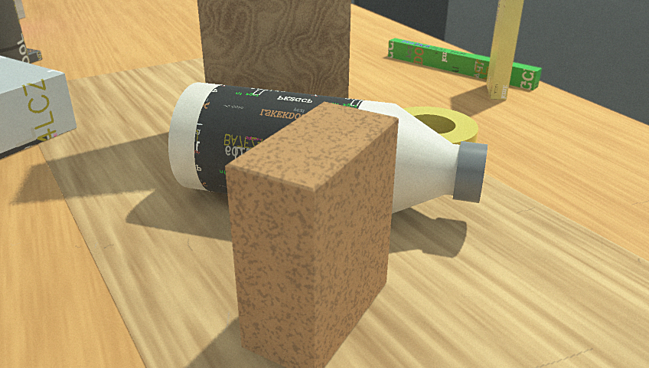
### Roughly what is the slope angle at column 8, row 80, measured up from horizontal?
0°

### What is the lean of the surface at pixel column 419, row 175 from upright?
12°

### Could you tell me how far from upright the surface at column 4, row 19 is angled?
0°

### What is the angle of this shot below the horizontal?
30°

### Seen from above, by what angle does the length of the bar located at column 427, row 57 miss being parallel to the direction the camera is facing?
51°

